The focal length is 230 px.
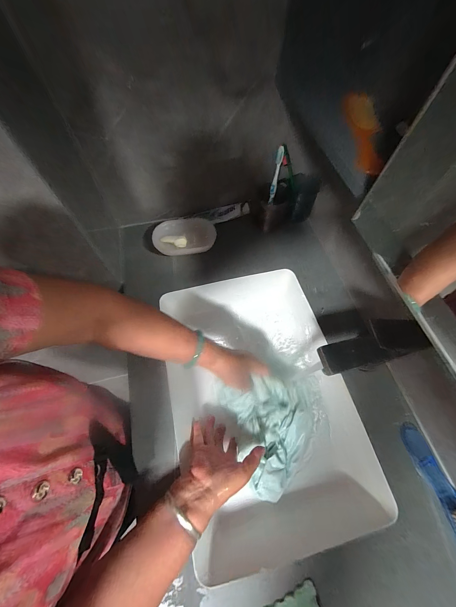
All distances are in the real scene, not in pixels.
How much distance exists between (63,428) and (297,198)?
2.144 ft

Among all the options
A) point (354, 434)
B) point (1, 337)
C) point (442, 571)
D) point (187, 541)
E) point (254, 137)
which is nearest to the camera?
point (1, 337)

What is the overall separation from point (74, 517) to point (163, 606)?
23.2 centimetres

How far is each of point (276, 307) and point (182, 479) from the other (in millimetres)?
427

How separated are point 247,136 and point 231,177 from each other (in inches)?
4.55

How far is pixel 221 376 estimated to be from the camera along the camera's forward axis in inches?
17.56

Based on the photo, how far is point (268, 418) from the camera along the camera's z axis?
1.600ft

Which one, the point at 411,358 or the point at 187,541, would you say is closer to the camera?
the point at 187,541

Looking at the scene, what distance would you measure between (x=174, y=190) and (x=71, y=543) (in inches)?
27.72

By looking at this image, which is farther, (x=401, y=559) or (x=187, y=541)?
(x=401, y=559)

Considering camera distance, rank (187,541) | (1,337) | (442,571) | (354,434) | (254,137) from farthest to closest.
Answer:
(254,137)
(354,434)
(442,571)
(187,541)
(1,337)

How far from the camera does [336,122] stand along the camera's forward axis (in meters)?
0.485

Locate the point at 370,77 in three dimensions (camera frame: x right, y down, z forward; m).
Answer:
(0.239, -0.380, 0.391)

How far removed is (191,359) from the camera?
428 millimetres

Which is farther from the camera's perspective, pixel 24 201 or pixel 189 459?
pixel 189 459

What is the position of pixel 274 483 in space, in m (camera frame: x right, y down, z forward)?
(0.087, 0.338, 0.438)

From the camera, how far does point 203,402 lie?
53.4 centimetres

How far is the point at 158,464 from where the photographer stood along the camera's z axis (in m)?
0.391

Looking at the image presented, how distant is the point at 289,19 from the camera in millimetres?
336

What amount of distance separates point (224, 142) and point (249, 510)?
31.59 inches

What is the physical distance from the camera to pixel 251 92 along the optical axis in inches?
17.33

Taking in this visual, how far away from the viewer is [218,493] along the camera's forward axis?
34.5 centimetres

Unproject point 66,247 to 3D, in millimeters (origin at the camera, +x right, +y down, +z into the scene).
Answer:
(-290, -101, 419)
